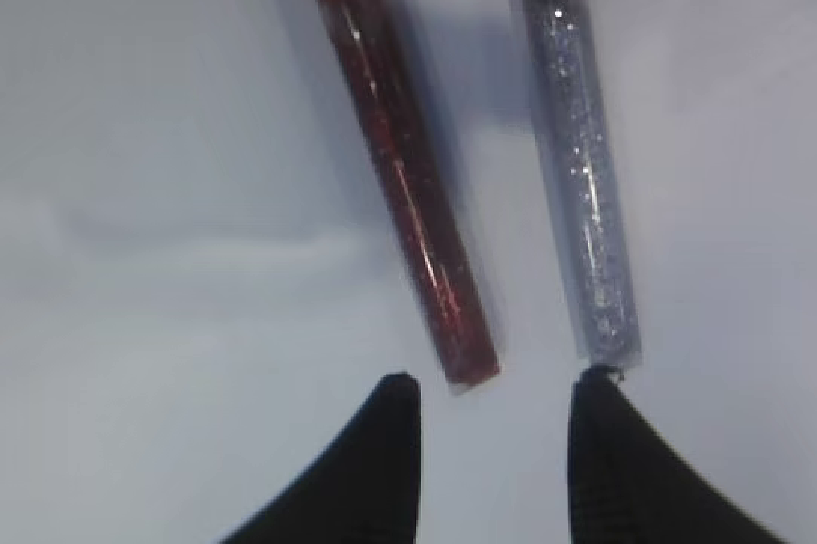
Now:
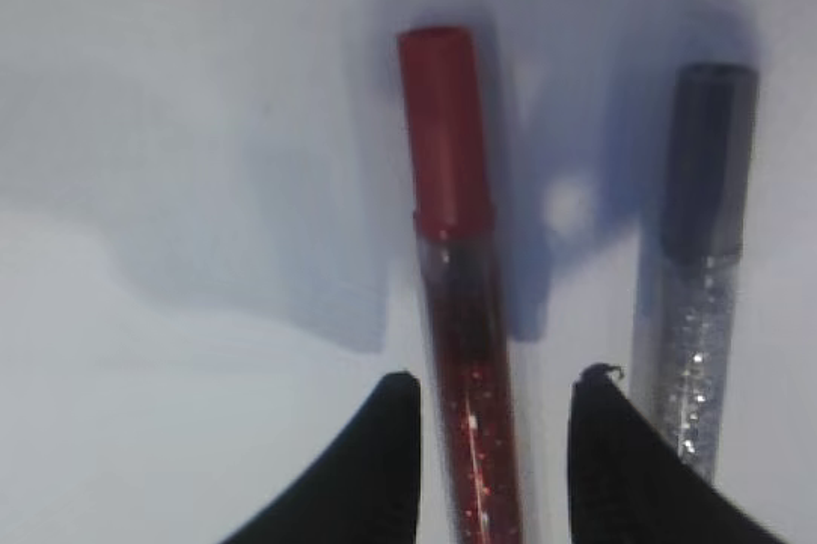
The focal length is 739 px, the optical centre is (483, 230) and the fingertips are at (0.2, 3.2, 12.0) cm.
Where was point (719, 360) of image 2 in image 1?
[596, 100]
